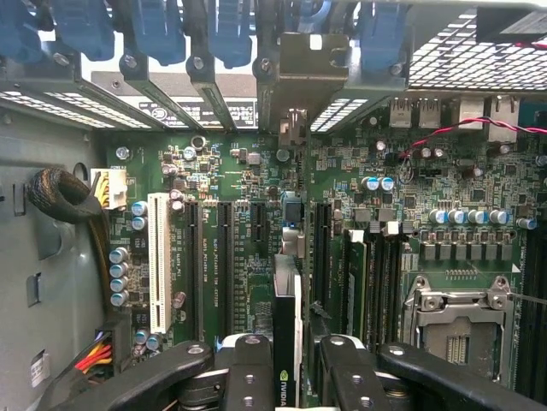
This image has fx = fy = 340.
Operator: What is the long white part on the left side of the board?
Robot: An expansion slot
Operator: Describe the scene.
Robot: The photo looks into an open computer case with a green circuit board full of slots, capacitors and connectors. Dark gripper fingers reach in from the bottom, around an upright card with an NVIDIA label. Blue plastic clips line the top, and cables run along the left side.
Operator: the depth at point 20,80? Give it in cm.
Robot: 10.1
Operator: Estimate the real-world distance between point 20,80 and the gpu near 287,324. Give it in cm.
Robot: 11.6
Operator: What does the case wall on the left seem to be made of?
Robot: It seems to be made of grey metal.
